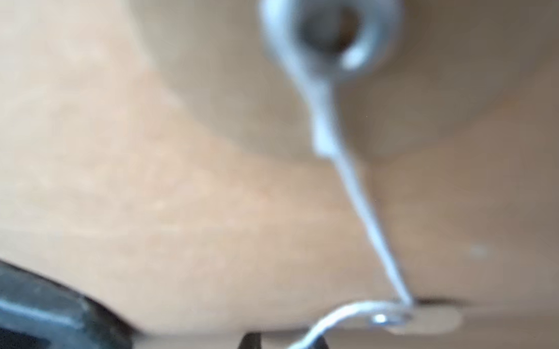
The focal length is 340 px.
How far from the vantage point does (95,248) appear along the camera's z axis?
0.207 ft

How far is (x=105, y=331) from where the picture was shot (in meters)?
0.071

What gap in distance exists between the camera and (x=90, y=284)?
0.070m

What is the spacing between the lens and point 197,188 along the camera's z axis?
52 mm

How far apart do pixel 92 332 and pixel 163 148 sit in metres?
0.044

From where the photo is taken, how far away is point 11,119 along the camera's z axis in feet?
0.149

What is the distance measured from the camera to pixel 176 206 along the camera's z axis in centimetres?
5.5

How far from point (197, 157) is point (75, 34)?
20 millimetres

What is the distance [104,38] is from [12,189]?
0.107 feet

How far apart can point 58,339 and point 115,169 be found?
45 millimetres

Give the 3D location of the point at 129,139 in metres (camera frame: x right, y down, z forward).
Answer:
(-0.020, -0.004, 0.046)

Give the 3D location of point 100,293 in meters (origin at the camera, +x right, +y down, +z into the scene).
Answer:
(-0.037, 0.023, 0.073)

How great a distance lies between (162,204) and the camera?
0.054 m

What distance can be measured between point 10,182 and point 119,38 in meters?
0.032

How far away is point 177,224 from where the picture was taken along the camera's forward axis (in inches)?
2.27

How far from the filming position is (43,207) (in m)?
0.057

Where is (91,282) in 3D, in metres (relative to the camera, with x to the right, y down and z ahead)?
(-0.038, 0.020, 0.070)

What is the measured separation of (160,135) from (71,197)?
0.068ft
